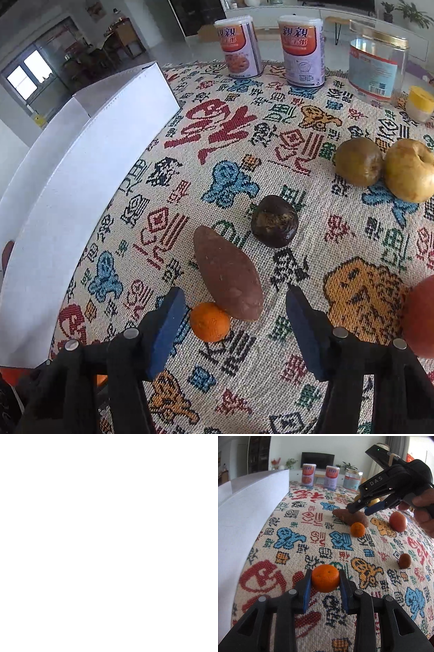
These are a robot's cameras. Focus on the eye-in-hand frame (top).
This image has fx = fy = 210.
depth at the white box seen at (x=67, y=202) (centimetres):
20
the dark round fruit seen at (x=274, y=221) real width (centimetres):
4
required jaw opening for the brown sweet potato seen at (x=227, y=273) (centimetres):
4
